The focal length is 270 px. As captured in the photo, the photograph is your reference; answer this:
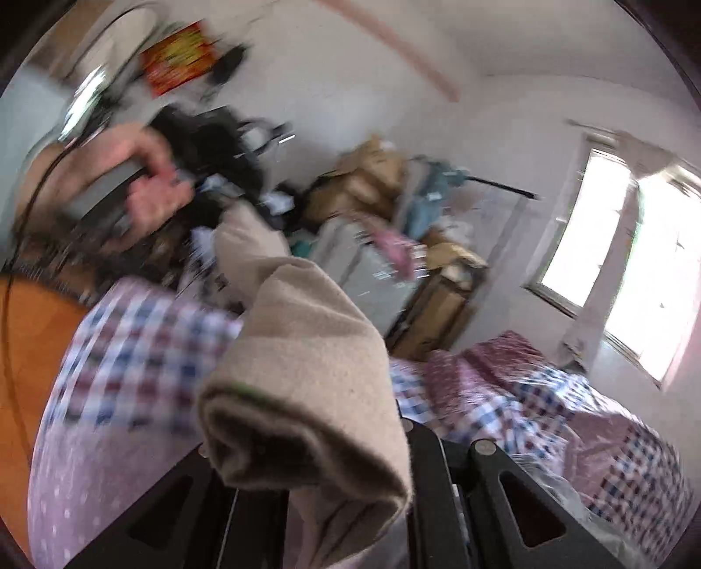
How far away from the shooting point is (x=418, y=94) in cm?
153.7

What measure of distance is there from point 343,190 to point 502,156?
1.174 metres

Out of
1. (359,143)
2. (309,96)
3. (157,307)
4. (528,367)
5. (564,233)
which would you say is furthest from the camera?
(359,143)

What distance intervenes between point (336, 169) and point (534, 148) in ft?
4.361

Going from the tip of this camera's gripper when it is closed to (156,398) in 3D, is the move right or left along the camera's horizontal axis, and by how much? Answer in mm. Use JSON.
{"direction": "left", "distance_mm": 211}

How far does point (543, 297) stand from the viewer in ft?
3.560

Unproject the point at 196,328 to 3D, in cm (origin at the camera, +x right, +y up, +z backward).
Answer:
(-23.3, -3.8, -37.5)

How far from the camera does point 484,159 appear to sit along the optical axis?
1.506 metres

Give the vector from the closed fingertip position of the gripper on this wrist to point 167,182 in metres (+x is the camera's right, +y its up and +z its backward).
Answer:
(-0.114, 0.113, -0.001)

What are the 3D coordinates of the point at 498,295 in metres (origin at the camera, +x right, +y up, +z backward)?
(0.817, 0.044, -1.274)

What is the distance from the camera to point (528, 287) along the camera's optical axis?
1168mm

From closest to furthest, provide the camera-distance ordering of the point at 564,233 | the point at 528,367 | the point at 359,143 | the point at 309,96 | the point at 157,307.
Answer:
the point at 157,307, the point at 528,367, the point at 564,233, the point at 309,96, the point at 359,143

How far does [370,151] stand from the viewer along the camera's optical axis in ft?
4.022

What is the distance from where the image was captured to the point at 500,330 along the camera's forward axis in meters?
1.222

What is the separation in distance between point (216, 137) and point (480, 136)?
2.129 m

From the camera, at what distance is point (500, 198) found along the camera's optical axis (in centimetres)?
129.5

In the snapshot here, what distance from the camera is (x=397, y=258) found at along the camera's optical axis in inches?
40.99

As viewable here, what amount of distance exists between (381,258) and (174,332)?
80.1cm

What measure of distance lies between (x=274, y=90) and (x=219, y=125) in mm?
1585

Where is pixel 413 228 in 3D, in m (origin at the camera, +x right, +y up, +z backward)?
(0.321, 0.356, -1.207)

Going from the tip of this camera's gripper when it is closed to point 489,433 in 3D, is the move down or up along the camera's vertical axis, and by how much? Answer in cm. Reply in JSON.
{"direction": "down", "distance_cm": 24.2}

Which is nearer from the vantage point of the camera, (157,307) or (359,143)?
(157,307)

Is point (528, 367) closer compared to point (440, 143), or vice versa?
point (528, 367)

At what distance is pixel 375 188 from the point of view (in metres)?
1.318

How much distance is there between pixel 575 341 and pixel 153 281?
187.9cm

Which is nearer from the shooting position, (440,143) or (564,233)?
(564,233)

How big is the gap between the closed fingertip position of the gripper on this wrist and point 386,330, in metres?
1.127
